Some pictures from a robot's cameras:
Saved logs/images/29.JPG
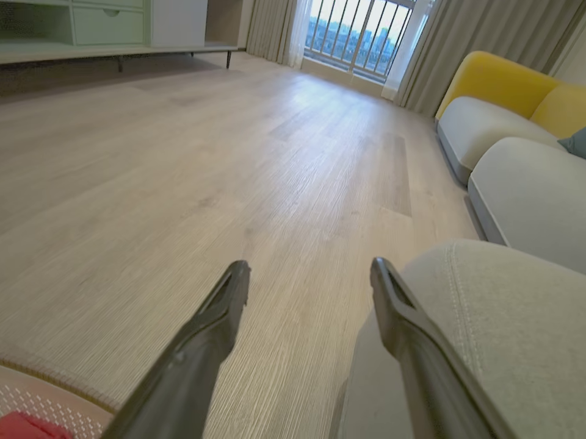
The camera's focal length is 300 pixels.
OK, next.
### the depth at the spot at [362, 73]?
3379 mm

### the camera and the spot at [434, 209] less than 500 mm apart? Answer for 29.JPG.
No

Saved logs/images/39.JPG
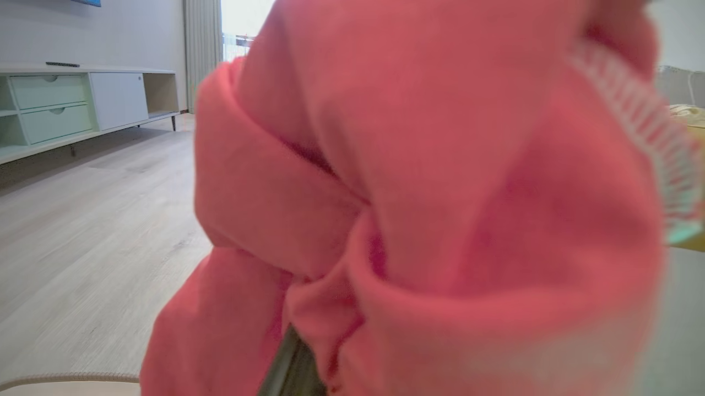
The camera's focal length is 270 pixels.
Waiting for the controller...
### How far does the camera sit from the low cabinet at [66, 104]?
1290 mm

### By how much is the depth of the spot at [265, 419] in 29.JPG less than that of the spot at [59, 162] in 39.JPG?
1009 mm

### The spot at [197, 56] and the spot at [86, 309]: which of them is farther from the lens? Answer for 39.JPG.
The spot at [197, 56]

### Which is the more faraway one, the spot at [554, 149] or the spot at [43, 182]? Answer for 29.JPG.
The spot at [554, 149]

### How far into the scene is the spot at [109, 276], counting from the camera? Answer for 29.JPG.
607 mm

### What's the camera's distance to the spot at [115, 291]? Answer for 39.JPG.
736 mm

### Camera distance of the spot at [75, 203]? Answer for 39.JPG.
1119 mm

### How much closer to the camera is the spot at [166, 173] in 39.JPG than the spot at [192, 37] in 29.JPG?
233 mm

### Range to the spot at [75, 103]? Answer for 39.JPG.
1341 mm

